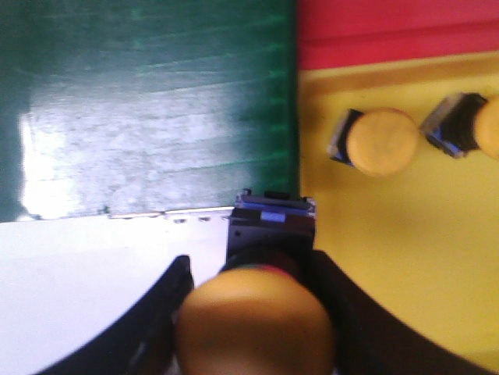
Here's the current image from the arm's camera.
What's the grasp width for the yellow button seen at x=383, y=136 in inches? 1.4 inches
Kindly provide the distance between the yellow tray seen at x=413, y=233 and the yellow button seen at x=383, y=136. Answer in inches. 4.7 inches
